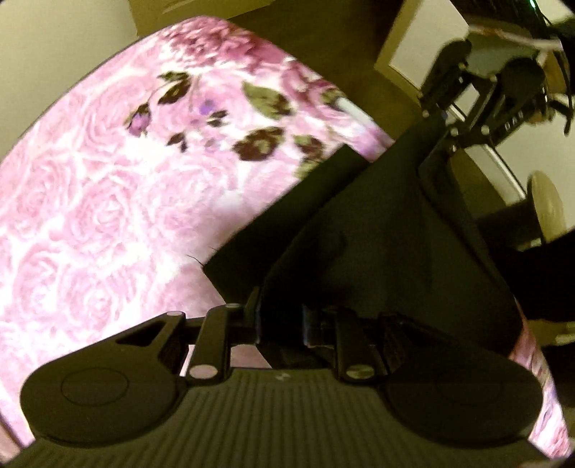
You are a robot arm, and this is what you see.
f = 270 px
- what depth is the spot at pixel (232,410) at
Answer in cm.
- Estimated at 5.1 cm.
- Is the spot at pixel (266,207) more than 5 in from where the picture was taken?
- yes
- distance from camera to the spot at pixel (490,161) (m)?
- Depth: 0.900 m.
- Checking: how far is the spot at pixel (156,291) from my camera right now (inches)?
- About 9.7 in.
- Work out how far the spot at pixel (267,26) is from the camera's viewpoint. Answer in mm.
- 1060 mm or so.
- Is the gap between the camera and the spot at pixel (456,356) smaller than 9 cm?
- yes
